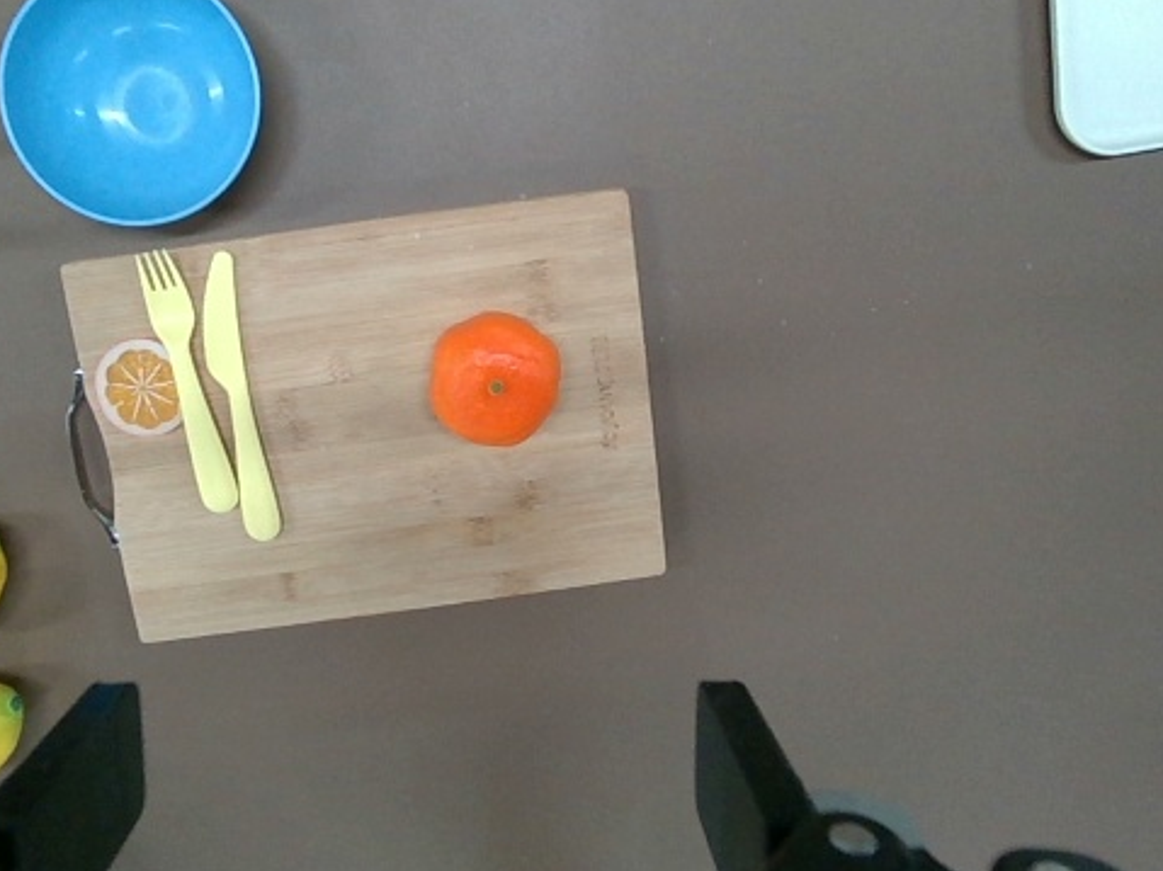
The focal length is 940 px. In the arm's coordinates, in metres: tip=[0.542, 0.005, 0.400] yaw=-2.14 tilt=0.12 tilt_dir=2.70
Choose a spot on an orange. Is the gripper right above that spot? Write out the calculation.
Orange: at (491, 362)
Going straight down, the gripper lands at: (452, 326)
Offset right in the picture ≈ 0.021 m
Offset up in the picture ≈ -0.014 m
Picture right, in the arm's axes = (cos(yaw), sin(yaw)) = (cos(-2.14), sin(-2.14)) = (-0.539, -0.842)
Picture up, in the arm's axes = (-sin(yaw), cos(yaw)) = (0.842, -0.539)
Move = offset right · picture right + offset up · picture up = 0.021 · (-0.539, -0.842) + (-0.014) · (0.842, -0.539) = (-0.023, -0.010) m
Target = tip + move = (0.542, 0.005) + (-0.023, -0.010) = (0.519, -0.005) m
Distance to move = √((-0.023)² + (-0.010)²) = 0.025 m
Lined up (within 0.02 m)? 0.025 ≥ 0.02, so no
